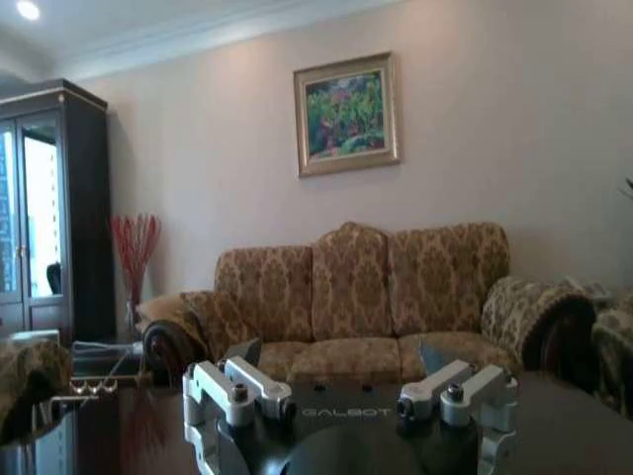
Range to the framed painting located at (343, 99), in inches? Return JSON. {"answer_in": 100.6}
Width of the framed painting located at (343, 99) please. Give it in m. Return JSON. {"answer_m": 0.781}
